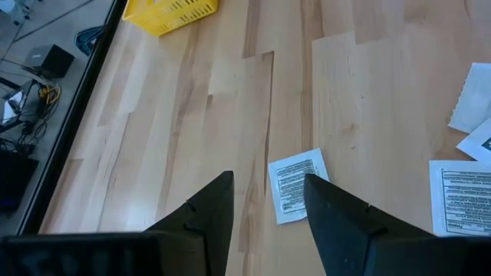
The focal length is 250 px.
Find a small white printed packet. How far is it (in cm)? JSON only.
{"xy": [295, 184], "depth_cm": 21.7}
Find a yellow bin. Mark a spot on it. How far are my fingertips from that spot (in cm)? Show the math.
Where the fingertips would meet: at (270, 183), depth ≈ 11.0 cm
Yellow bin: at (170, 12), depth ≈ 36.7 cm
Ahead = object depth − fingertip depth = 36.7 − 11.0 = 25.7 cm
Right of the fingertips ≈ -12.5 cm
Down from the fingertips ≈ -20.9 cm
Distance = √(ahead² + right² + down²) = √(25.7² + (-12.5)² + (-20.9)²) = 35.4 cm
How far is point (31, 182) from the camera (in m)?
2.095
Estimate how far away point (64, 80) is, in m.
2.602
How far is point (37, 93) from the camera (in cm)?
256.7
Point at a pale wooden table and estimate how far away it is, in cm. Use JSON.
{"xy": [184, 115], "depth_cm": 31.7}
